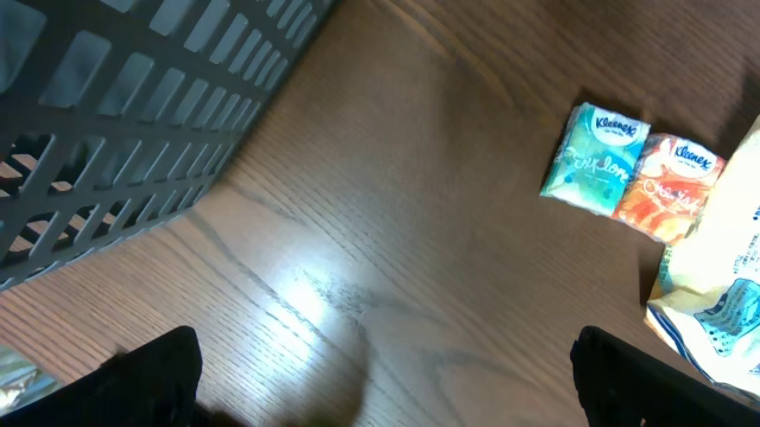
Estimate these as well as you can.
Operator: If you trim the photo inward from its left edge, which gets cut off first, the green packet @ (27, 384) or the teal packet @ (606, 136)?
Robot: The green packet.
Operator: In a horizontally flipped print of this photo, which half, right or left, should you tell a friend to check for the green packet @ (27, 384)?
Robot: Right.
